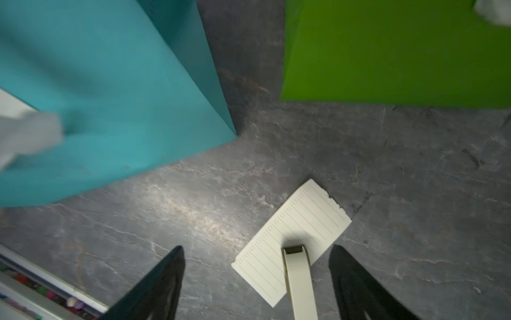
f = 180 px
<question>Calculate the end-effector-frame translation, excluding approach, that aligns the gripper with the white stapler. (Unit: metres)</question>
<answer>0.043 m right and 0.095 m down</answer>
<question>How much more forward travel do the fingers need to be level with the white stapler, in metres?</question>
<answer>Approximately 0.052 m</answer>
